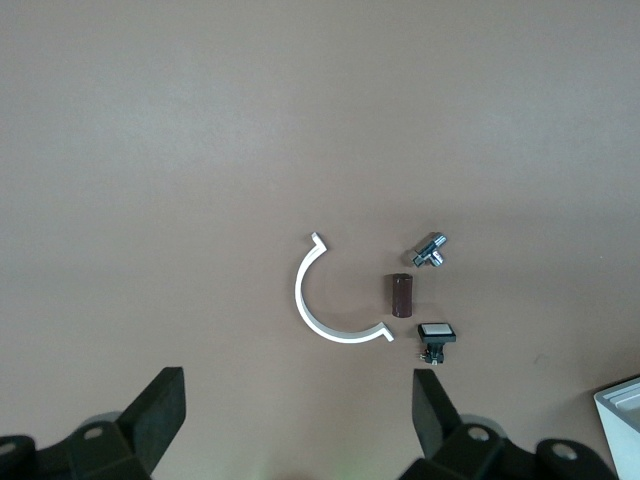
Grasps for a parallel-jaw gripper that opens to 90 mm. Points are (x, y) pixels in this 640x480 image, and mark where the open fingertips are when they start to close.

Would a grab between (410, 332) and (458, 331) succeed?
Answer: Yes

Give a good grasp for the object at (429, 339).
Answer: [[411, 336], [458, 332]]

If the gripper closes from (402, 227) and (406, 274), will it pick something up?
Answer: No

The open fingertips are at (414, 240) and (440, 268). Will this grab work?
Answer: Yes

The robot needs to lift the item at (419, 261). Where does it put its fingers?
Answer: [[419, 238], [441, 267]]

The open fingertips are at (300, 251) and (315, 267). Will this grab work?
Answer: Yes

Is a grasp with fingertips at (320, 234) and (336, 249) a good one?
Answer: No

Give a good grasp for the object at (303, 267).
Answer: [[301, 322], [318, 310]]

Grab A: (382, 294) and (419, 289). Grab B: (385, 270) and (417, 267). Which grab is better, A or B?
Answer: A

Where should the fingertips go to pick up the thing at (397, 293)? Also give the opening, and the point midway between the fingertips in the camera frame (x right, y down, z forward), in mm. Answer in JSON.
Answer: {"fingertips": [[384, 293], [415, 293]], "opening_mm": 47, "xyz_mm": [116, 75, 587]}

